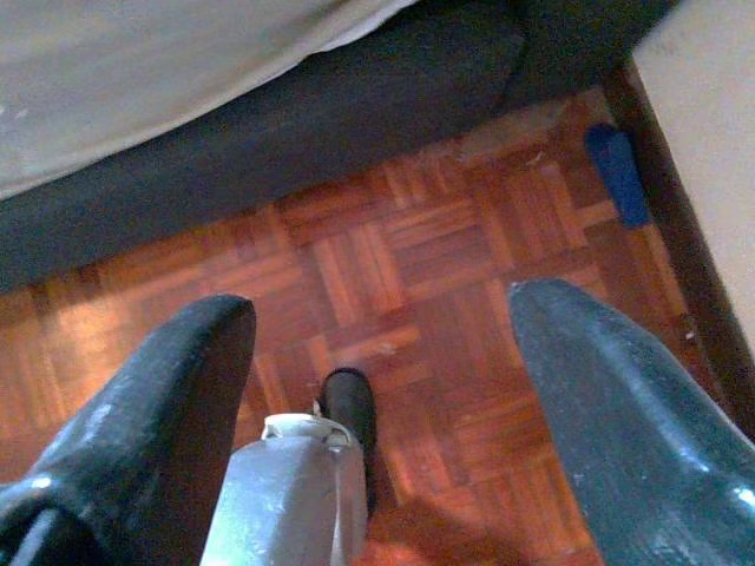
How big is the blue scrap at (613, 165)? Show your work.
Real size ≈ 15.5 cm
Edges: (601, 124), (632, 227)
Apparent size = sqrt((632 - 601)^2 + (227 - 124)^2) = 108 px
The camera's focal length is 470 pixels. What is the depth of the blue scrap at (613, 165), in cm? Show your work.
Depth = focal length * real size / apparent size = 470 * 15.5 / 108 = 67.5 cm
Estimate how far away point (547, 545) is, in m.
0.649
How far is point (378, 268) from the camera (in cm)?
66.2
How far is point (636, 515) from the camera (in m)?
0.062
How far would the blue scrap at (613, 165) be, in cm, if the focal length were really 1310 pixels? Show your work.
Depth = focal length * real size / apparent size = 1310 * 15.5 / 108 = 188.0 cm
